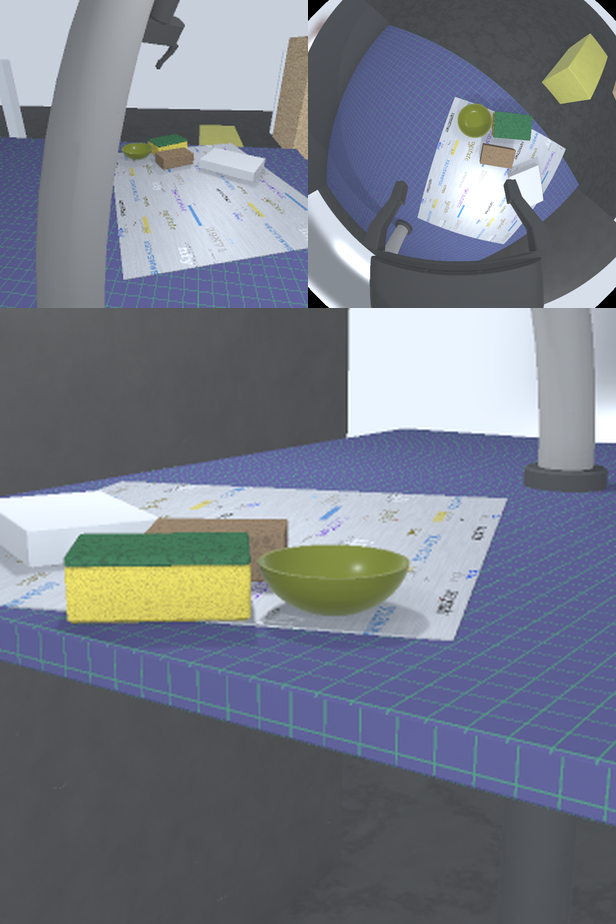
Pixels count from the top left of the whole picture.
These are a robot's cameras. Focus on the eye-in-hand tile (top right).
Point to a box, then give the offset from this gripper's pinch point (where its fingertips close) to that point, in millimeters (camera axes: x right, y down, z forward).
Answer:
(497, 156), offset (108, -24, 231)

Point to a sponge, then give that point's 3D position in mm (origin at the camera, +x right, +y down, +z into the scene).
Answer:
(511, 126), at (135, -75, 319)

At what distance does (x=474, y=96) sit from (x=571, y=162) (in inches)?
62.48

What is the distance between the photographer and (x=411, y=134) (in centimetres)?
39.8

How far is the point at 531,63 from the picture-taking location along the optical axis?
969 millimetres

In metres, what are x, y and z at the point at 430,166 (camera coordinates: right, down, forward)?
(-0.107, 0.044, 0.417)

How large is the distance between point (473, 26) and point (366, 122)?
152.4 centimetres

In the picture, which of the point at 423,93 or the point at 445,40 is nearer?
the point at 423,93

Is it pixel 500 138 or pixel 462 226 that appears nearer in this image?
pixel 500 138

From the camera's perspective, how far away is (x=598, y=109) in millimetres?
934

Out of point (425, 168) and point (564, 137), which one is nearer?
point (425, 168)

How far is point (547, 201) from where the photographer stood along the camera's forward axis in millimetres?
405

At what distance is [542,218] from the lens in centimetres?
42.6

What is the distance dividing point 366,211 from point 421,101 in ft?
2.243

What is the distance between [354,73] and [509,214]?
936 millimetres

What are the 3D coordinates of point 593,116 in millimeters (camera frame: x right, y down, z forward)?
(1761, -496, 976)

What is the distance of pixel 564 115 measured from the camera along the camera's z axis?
1.055 m

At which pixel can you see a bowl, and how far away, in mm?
[474, 120], 362 mm

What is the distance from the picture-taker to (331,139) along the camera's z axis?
0.458 metres

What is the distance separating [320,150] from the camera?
1.338ft
